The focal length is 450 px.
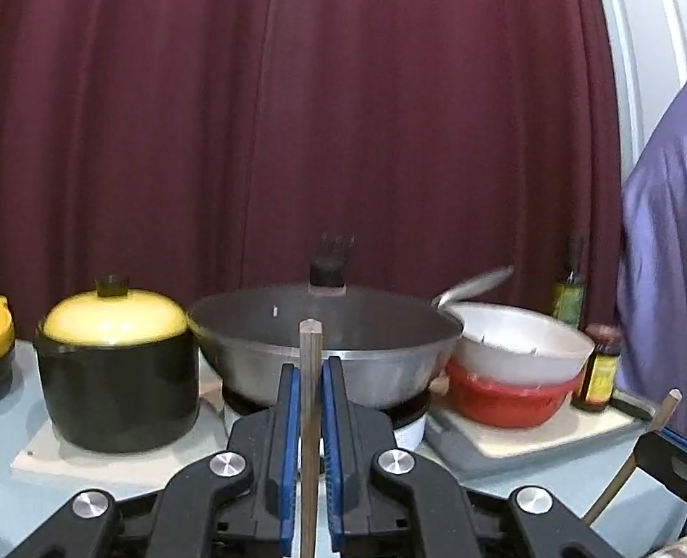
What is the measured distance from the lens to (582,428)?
21.80 inches

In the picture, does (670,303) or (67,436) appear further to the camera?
(670,303)

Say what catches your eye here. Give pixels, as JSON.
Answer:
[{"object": "lidded wok", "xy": [334, 344]}, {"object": "wooden chopstick", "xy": [308, 474]}]

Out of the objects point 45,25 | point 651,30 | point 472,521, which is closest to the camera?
point 472,521

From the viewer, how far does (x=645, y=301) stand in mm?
760

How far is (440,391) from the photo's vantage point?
67.3 cm

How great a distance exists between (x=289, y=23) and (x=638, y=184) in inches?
31.62

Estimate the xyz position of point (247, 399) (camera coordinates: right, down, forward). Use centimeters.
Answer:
(-10.4, 13.3, 46.4)

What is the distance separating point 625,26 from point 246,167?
1.018 metres

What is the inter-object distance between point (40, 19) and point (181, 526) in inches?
39.91

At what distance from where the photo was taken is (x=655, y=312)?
0.735 meters

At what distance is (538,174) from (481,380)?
589 mm

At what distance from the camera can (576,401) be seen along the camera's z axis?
24.17 inches

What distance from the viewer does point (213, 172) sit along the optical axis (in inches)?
32.99

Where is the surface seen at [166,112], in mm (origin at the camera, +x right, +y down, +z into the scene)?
(-340, -324, 771)

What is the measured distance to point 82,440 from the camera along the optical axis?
0.436 meters

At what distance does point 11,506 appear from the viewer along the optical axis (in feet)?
1.046

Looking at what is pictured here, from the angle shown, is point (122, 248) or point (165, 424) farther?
point (122, 248)
